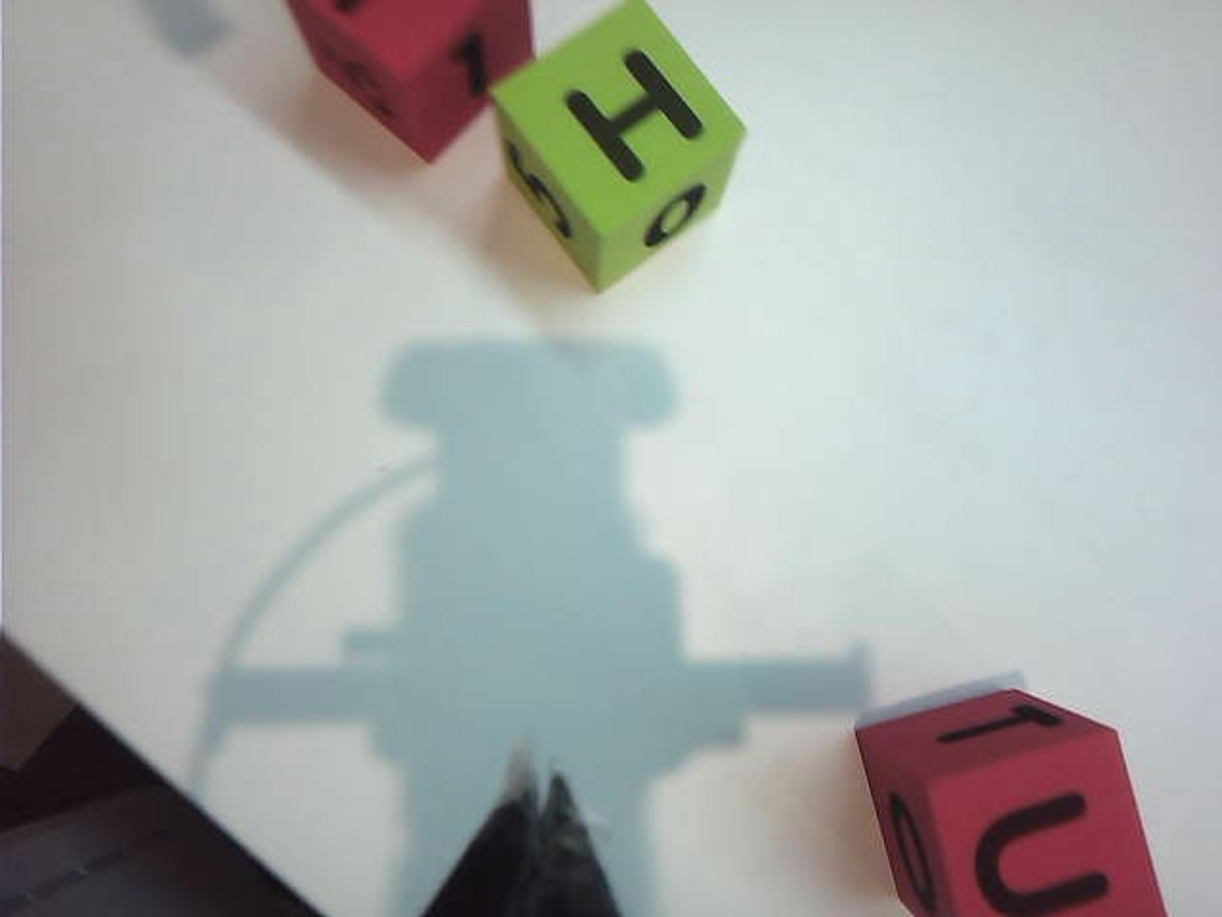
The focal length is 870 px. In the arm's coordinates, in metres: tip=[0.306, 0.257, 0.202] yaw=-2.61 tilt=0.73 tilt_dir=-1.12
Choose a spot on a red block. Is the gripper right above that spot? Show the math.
Red block: pixel (1003, 793)
Where the gripper would land: (558, 676)
Offset right in the picture ≈ 0.108 m
Offset up in the picture ≈ -0.022 m
Picture right, in the arm's axes = (cos(yaw), sin(yaw)) = (cos(-2.61), sin(-2.61)) = (-0.862, -0.507)
Picture up, in the arm's axes = (-sin(yaw), cos(yaw)) = (0.507, -0.862)
Move = offset right * picture right + offset up * picture up = 0.108 * (-0.862, -0.507) + (-0.022) * (0.507, -0.862) = (-0.104, -0.036) m
Target = tip + move = (0.306, 0.257) + (-0.104, -0.036) = (0.202, 0.221) m
Length of the move = sqrt((-0.104)^2 + (-0.036)^2) = 0.110 m
Lined up (within 0.02 m)? 0.110 >= 0.02, so no
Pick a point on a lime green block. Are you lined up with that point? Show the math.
Lime green block: pixel (621, 142)
Where the gripper would land: (558, 676)
Offset right in the picture ≈ 0.012 m
Offset up in the picture ≈ 0.143 m
Picture right, in the arm's axes = (cos(yaw), sin(yaw)) = (cos(-2.61), sin(-2.61)) = (-0.862, -0.507)
Picture up, in the arm's axes = (-sin(yaw), cos(yaw)) = (0.507, -0.862)
Move = offset right * picture right + offset up * picture up = 0.012 * (-0.862, -0.507) + 0.143 * (0.507, -0.862) = (0.062, -0.129) m
Target = tip + move = (0.306, 0.257) + (0.062, -0.129) = (0.368, 0.128) m
Length of the move = sqrt(0.062^2 + (-0.129)^2) = 0.143 m
Lined up (within 0.02 m)? 0.143 >= 0.02, so no
